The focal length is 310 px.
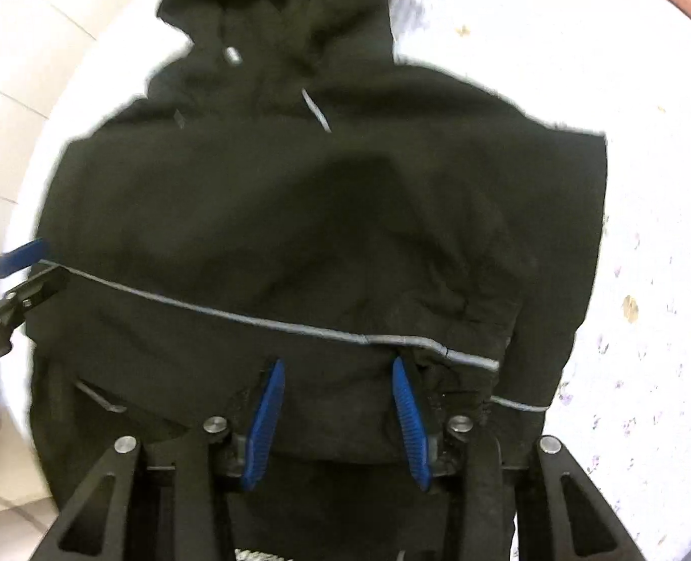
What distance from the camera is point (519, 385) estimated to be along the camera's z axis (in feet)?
0.400

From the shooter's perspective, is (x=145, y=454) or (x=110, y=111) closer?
(x=145, y=454)

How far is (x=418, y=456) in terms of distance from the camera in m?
0.076

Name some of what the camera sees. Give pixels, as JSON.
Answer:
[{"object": "jacket", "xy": [321, 220]}, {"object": "white patterned sheet", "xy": [644, 220]}]

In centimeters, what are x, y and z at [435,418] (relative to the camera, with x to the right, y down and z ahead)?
(2.7, 4.0, 8.2)

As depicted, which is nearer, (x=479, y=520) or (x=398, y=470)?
(x=479, y=520)

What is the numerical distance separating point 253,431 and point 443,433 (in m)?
0.053

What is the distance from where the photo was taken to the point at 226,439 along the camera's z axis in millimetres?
72

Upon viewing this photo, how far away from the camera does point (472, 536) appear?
0.042 meters

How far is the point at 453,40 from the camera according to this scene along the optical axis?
0.190 meters

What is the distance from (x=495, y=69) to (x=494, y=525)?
0.896 feet

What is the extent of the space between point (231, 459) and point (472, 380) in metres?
0.098

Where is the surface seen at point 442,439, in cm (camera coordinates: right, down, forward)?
(2.7, 4.4, 7.5)

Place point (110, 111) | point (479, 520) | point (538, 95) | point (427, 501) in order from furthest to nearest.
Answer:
1. point (110, 111)
2. point (538, 95)
3. point (427, 501)
4. point (479, 520)

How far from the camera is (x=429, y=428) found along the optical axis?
78 millimetres

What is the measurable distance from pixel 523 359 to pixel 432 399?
64mm

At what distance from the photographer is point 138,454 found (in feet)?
0.194

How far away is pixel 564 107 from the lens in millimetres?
170
